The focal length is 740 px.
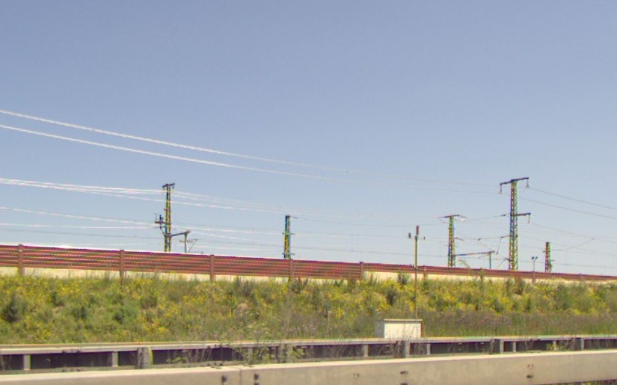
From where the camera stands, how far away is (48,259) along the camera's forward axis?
34.3 metres

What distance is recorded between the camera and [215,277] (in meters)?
36.8

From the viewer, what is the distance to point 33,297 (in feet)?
99.2

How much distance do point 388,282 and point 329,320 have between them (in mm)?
8907

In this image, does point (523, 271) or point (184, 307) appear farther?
point (523, 271)

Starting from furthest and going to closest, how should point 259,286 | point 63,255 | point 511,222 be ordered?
point 511,222
point 259,286
point 63,255

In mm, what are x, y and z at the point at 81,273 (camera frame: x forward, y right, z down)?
(33908, -10770, 3625)

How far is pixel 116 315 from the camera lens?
31.2m

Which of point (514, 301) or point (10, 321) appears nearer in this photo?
point (10, 321)

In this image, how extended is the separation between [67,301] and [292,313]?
33.2 ft

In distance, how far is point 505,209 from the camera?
2760 inches

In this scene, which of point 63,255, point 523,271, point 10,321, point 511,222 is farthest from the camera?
point 511,222

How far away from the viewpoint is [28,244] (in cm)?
3384

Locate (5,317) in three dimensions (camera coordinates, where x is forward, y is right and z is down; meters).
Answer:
(28.79, -12.35, 4.83)

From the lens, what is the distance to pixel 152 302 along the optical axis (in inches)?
1316

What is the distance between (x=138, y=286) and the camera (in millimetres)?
34050

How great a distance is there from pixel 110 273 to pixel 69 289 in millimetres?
2943

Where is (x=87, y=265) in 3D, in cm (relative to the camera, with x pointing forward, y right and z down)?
(3527, -1085, 344)

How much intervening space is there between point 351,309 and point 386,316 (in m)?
5.75

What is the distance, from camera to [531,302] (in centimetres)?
4590

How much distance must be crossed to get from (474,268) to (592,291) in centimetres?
1001

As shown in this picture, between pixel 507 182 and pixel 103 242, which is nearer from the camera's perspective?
pixel 103 242

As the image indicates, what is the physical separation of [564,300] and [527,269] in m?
5.31
